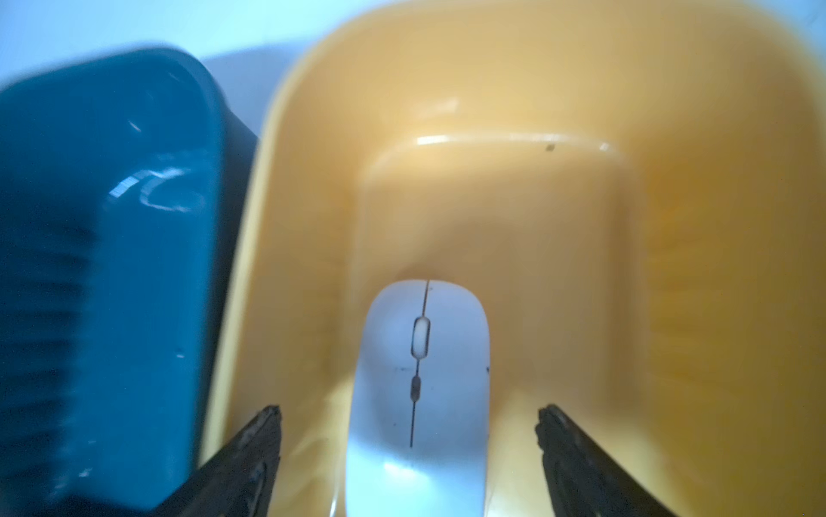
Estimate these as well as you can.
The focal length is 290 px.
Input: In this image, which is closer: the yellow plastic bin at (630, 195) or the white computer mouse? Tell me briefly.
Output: The white computer mouse is closer to the camera.
